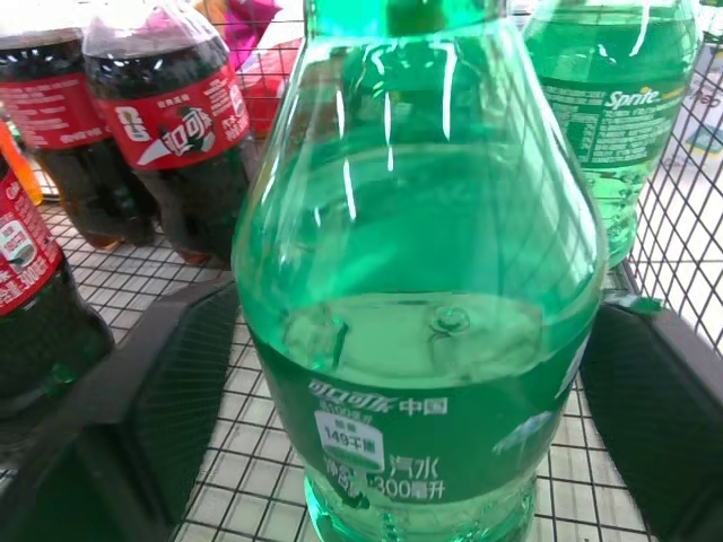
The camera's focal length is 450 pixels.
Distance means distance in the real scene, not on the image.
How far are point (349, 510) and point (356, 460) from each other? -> 0.9 in
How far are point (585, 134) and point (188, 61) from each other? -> 6.3 in
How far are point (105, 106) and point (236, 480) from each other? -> 6.4 in
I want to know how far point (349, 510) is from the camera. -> 3.4 in
